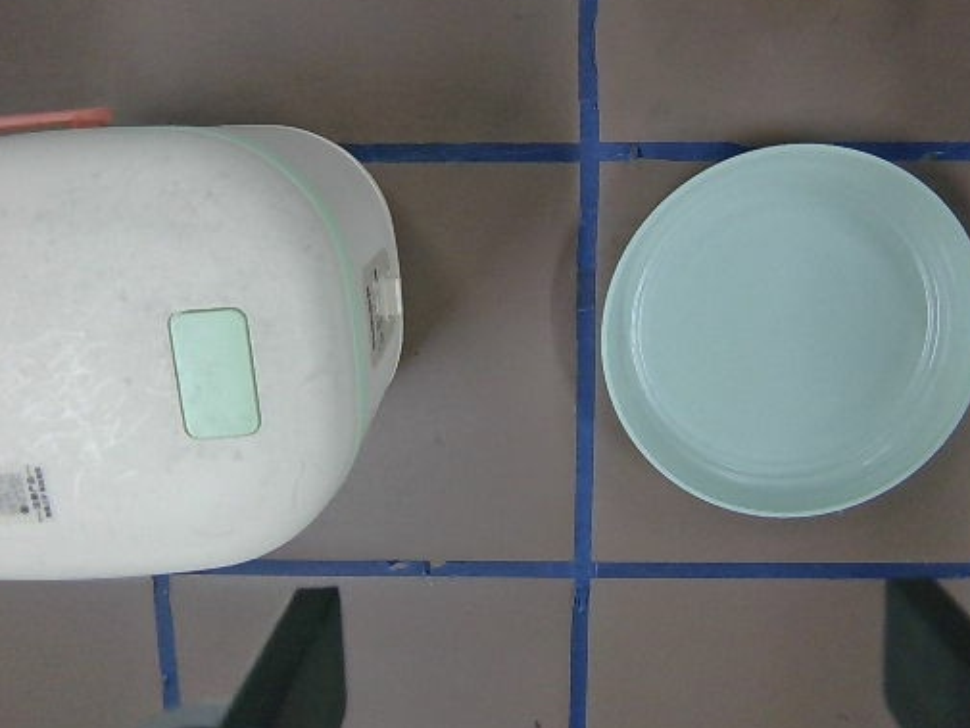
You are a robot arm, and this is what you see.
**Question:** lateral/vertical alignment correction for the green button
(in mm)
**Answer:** 125 millimeters to the left; 23 millimeters up.

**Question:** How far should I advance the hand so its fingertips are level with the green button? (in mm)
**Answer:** 145 millimeters.

